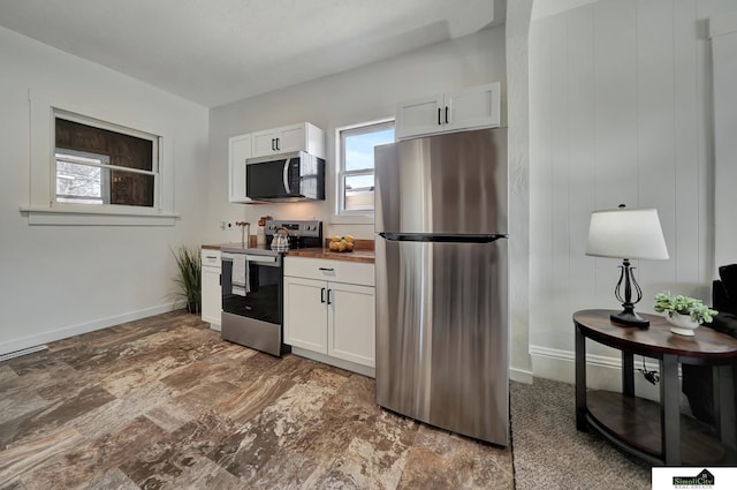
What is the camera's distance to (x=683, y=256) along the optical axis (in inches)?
70.0

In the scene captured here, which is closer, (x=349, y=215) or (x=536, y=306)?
(x=536, y=306)

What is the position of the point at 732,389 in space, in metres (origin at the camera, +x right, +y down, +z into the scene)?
(1.46, 0.58, 1.14)

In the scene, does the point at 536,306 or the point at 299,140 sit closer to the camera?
the point at 536,306

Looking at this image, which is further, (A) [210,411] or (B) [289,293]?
(B) [289,293]

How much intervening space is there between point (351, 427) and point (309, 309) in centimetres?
96

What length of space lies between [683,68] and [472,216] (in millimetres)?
1709

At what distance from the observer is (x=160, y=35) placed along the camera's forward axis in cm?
247

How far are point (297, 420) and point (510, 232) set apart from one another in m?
1.87

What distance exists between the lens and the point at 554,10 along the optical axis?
6.64 ft

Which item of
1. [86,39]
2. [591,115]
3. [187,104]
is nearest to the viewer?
[591,115]

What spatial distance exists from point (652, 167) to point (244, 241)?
3.90 meters

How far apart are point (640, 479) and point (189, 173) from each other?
488 centimetres

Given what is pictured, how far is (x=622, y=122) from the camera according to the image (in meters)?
1.89

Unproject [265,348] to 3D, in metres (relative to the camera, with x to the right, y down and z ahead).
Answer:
(-0.92, 0.93, 2.55)

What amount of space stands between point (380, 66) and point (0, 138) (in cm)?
338

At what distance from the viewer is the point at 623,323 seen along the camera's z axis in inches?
55.9

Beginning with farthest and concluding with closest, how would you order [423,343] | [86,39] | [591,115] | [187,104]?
[187,104] → [86,39] → [591,115] → [423,343]

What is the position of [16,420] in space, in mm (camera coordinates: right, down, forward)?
(-2036, 1013, 1647)

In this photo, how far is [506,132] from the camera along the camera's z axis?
142cm

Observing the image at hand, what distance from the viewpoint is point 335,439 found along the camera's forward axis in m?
1.53

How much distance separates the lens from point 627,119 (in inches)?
74.0

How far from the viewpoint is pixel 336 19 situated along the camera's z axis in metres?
2.25
